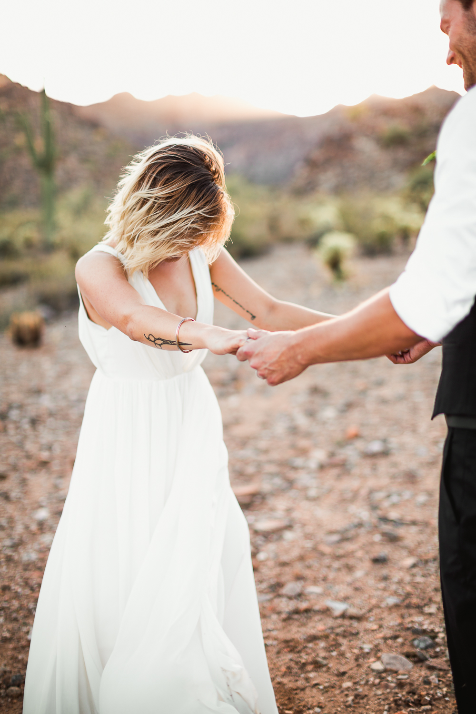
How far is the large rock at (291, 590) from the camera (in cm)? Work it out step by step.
Endpoints: (280, 589), (302, 589)
True span: about 14.4 cm
Span in pixels = 302 - 280 = 22 px
Focal length: about 470 px
Depth = focal length * true span / span in pixels = 470 * 14.4 / 22 = 307.6 cm
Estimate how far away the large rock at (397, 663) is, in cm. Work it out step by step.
Endpoints: (380, 659), (413, 665)
True span: about 16.6 cm
Span in pixels = sqrt((413 - 380)^2 + (665 - 659)^2) = 34 px
Depth = focal length * true span / span in pixels = 470 * 16.6 / 34 = 229.5 cm
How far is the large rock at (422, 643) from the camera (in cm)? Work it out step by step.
Endpoints: (412, 644), (433, 641)
True span: about 11.0 cm
Span in pixels = sqrt((433 - 412)^2 + (644 - 641)^2) = 21 px
Depth = focal length * true span / span in pixels = 470 * 11.0 / 21 = 246.2 cm
